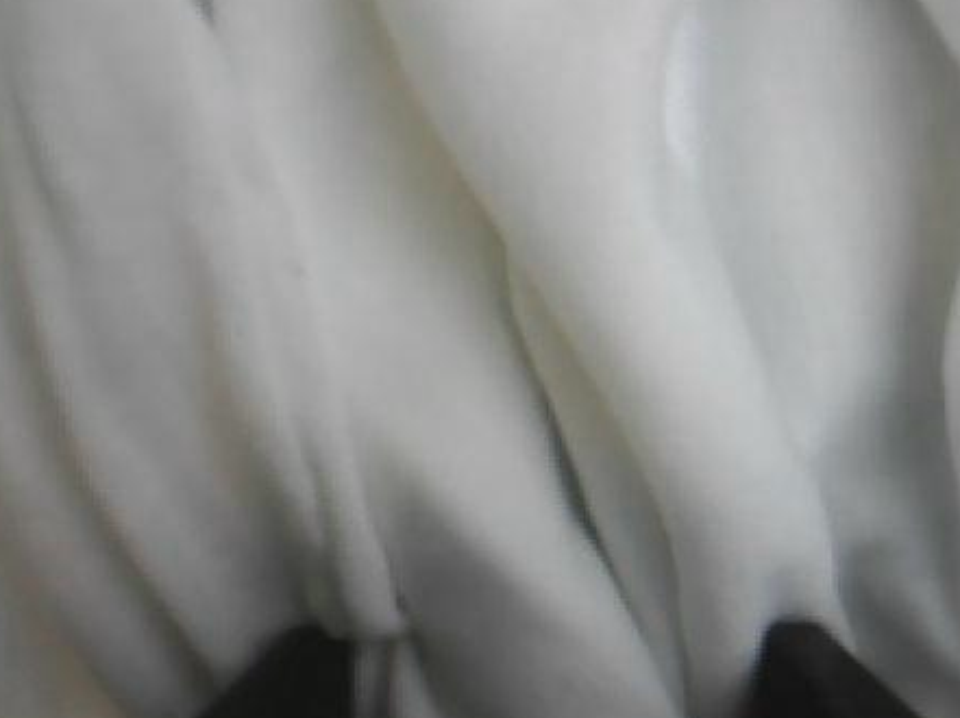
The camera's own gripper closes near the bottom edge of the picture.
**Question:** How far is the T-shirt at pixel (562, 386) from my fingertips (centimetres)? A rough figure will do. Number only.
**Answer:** 4

